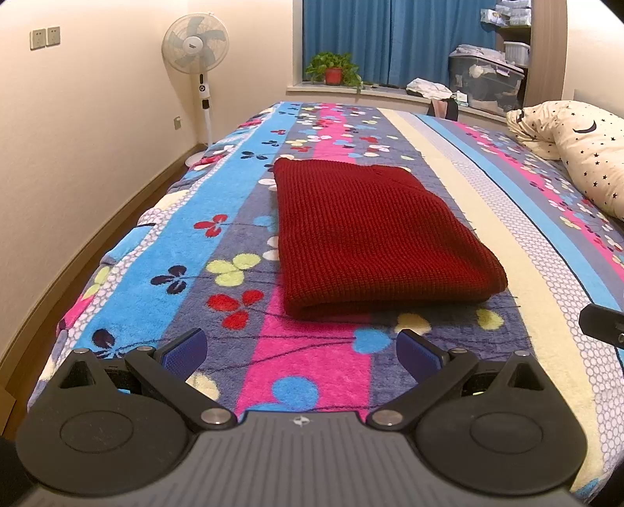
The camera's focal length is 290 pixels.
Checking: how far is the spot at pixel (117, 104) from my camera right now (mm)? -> Estimated at 1125 millimeters.
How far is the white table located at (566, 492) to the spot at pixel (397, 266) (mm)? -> I'd need a view that shows the white table, and this one doesn't.
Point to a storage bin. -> (488, 81)
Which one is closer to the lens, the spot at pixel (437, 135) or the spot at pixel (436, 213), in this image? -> The spot at pixel (436, 213) is nearer.
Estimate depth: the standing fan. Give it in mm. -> Somewhere near 1391 millimeters.
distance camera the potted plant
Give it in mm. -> Somewhere near 1907 millimeters.
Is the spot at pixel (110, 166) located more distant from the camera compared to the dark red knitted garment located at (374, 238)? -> Yes.
